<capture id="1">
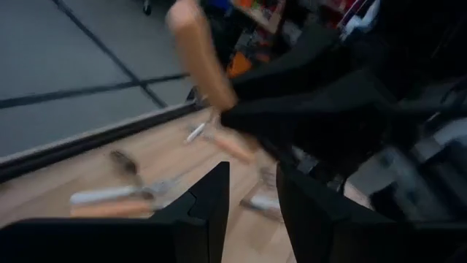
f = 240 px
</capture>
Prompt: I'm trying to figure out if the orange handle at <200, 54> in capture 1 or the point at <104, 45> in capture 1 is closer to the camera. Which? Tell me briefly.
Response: It's the orange handle at <200, 54> in capture 1.

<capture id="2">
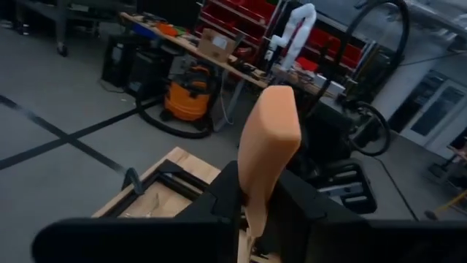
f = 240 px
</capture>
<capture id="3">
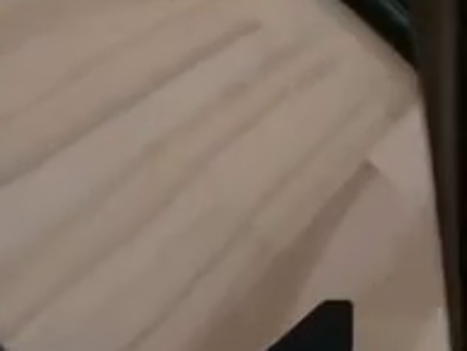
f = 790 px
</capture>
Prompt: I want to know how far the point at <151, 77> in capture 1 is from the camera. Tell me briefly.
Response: That's 87.5 inches.

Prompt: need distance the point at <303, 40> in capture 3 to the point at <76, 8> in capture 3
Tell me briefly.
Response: That's roughly 6.1 inches.

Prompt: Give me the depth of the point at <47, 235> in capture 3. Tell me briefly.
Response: 14.9 inches, roughly.

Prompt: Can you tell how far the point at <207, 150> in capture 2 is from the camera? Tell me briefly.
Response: The depth is 97.0 inches.

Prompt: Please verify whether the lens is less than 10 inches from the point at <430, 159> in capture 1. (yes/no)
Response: Yes.

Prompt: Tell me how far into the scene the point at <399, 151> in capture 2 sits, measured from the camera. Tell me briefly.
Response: About 207.9 inches.

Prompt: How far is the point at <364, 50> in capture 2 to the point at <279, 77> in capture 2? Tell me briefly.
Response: Around 93.7 inches.

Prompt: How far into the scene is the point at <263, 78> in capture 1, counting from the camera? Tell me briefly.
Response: Estimated at 5.5 inches.

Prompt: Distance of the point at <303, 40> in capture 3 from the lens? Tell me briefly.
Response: Somewhere near 21.3 inches.

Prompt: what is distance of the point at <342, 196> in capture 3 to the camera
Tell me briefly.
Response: About 18.6 inches from the camera.

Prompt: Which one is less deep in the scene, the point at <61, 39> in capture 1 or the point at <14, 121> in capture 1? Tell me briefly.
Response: I'd say the point at <14, 121> in capture 1.

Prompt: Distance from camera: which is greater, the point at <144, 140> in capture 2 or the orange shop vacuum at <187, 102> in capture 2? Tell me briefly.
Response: My answer is the orange shop vacuum at <187, 102> in capture 2.

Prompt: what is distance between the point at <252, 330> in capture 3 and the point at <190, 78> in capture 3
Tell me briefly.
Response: About 6.4 inches apart.

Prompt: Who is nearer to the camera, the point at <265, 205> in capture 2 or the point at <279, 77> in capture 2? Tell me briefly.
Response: Looks like the point at <265, 205> in capture 2.

